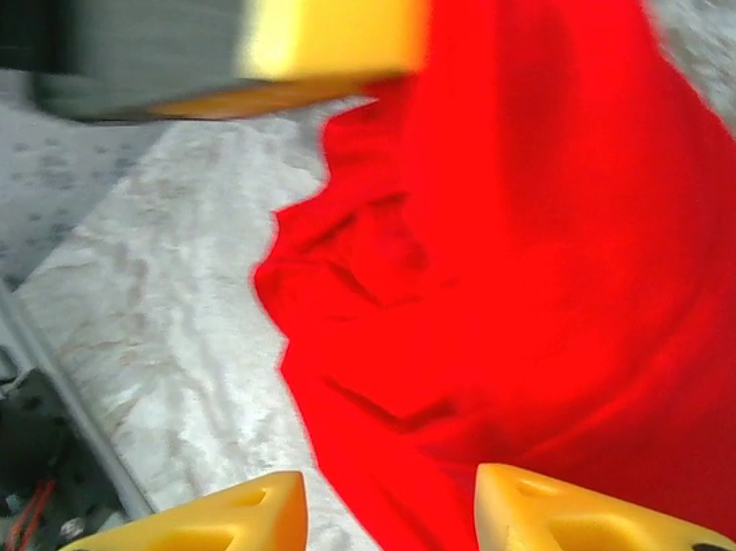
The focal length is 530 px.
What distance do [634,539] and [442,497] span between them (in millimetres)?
224

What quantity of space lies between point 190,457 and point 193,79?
1.192ft

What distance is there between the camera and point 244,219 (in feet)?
1.66

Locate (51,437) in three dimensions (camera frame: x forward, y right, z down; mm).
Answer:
(430, -259, 133)

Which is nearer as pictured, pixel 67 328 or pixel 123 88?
pixel 123 88

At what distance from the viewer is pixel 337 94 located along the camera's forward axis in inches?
3.86

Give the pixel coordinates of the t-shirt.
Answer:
(557, 239)

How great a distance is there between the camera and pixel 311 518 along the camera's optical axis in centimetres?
32.8

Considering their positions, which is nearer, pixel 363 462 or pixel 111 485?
pixel 363 462

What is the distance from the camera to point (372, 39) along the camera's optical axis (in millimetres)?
84

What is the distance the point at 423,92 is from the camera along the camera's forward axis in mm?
93

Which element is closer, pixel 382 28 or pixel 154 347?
pixel 382 28

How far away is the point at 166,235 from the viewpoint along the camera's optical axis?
547 millimetres

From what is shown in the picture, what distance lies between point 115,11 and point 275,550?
8.9 centimetres

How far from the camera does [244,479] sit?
0.36 m

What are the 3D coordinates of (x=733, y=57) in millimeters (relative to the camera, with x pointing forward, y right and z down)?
(374, 265, -158)

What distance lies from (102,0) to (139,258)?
1.619ft

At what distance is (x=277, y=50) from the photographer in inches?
3.15
